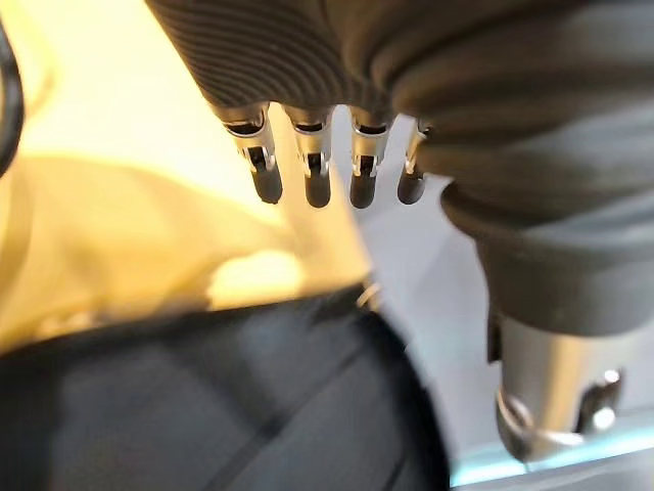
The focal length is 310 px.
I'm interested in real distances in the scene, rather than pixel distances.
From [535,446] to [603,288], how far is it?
12.3 cm

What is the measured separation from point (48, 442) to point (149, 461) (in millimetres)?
30

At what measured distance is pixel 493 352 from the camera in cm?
10.4

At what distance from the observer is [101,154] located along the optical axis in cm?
12.3

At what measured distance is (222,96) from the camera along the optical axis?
0.074 metres

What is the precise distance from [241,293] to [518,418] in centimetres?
14.6

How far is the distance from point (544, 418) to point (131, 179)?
0.676ft

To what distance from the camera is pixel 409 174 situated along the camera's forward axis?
5.03 inches

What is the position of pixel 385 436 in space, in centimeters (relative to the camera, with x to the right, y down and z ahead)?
(2.8, 10.3, 17.7)

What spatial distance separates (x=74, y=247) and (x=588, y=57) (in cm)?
14.9

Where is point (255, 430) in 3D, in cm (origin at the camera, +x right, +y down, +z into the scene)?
(-3.0, 6.5, 11.4)

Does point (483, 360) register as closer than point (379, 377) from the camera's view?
No

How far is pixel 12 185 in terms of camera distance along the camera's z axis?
0.103m

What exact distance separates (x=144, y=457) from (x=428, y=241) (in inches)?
21.66

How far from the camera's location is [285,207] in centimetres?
19.2

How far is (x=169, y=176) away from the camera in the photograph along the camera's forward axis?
0.139m

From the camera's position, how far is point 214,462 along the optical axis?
9.7 centimetres

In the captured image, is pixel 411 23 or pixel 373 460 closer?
pixel 411 23

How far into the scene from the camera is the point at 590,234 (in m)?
0.062

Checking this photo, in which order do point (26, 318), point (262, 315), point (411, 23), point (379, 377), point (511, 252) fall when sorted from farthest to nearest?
point (379, 377), point (262, 315), point (26, 318), point (511, 252), point (411, 23)

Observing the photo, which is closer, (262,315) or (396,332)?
(262,315)

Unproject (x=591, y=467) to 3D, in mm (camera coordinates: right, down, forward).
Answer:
(417, 351, 505)

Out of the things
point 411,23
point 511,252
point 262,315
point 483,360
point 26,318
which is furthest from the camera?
point 483,360
